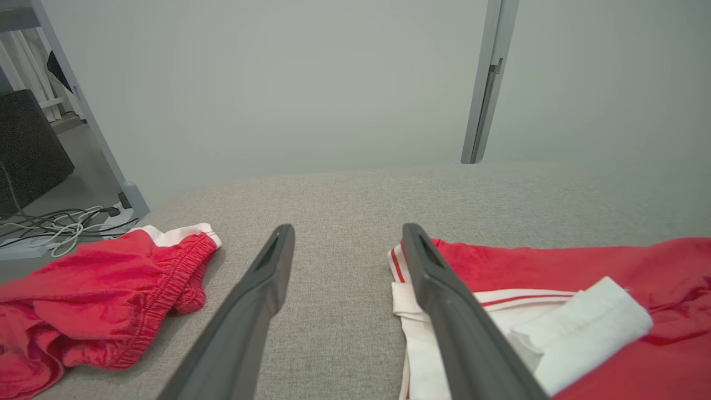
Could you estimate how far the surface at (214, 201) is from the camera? 40.0 cm
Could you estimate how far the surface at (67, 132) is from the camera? 233.5 cm
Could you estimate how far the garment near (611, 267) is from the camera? 21.8 cm
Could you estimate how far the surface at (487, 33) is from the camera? 59.2 cm
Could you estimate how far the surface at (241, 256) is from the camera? 28.3 cm
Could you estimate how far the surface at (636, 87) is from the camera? 65.2 cm
